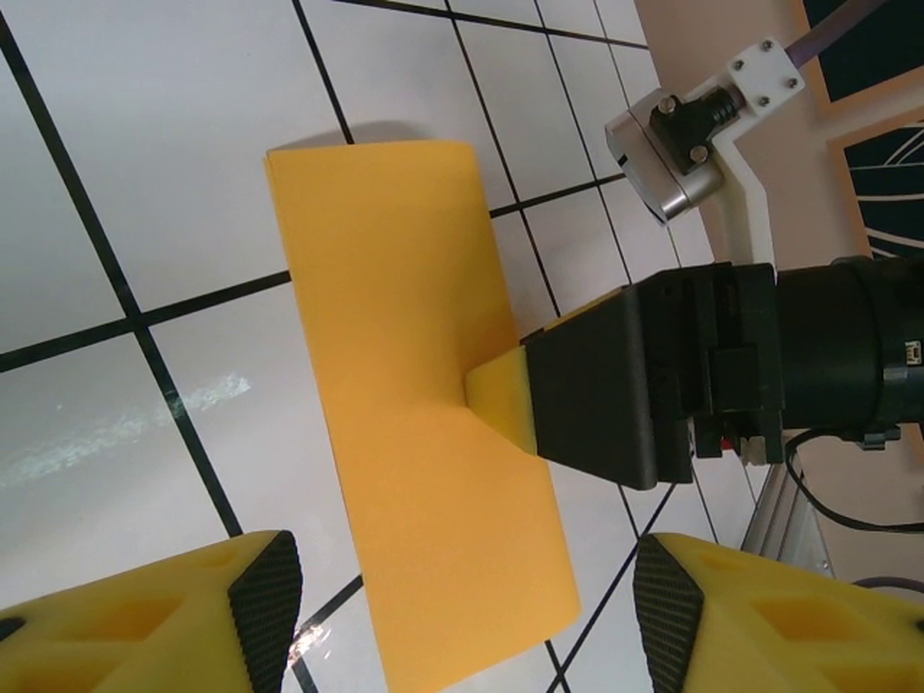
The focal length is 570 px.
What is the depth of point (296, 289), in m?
0.19
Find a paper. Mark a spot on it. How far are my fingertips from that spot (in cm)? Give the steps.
Where the fingertips would meet: at (467, 557), depth ≈ 9.4 cm
Paper: at (386, 224), depth ≈ 21.0 cm
Ahead = object depth - fingertip depth = 21.0 - 9.4 = 11.6 cm
Right of the fingertips ≈ -2.8 cm
Down from the fingertips ≈ -8.0 cm
Distance = sqrt(ahead^2 + right^2 + down^2) = sqrt(11.6^2 + (-2.8)^2 + (-8.0)^2) = 14.4 cm
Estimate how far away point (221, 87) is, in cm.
18.1
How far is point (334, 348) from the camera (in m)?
0.19
